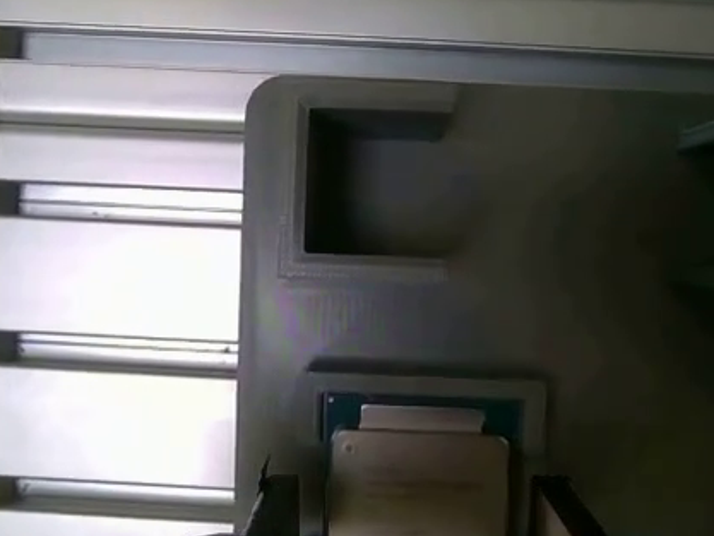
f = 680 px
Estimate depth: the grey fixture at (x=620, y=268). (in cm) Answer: 16.7 centimetres
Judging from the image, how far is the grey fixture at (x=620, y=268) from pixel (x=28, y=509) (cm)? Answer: 16.9 centimetres
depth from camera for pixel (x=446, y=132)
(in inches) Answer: 6.4 inches
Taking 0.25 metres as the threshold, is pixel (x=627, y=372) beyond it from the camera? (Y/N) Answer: N
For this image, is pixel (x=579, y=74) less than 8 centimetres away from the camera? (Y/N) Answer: N
